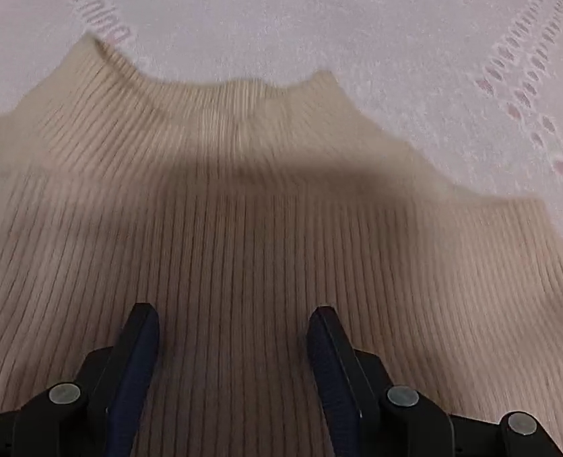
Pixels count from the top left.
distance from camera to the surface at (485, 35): 10.8 inches.
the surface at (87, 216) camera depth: 5.0 inches.
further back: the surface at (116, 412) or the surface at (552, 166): The surface at (552, 166).
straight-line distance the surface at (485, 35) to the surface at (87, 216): 12.2 inches.
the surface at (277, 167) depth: 6.0 inches.
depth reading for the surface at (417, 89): 8.6 inches.
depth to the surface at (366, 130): 6.6 inches.
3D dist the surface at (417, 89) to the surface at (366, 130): 3.0 inches.
